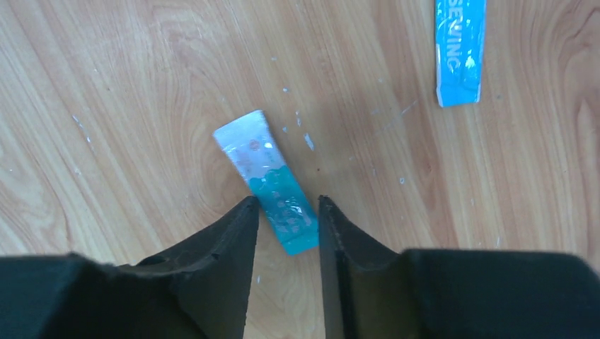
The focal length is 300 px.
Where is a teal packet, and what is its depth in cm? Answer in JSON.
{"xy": [244, 139], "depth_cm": 14.0}
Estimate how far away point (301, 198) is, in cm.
14.9
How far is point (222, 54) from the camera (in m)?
0.13
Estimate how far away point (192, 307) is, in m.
0.06
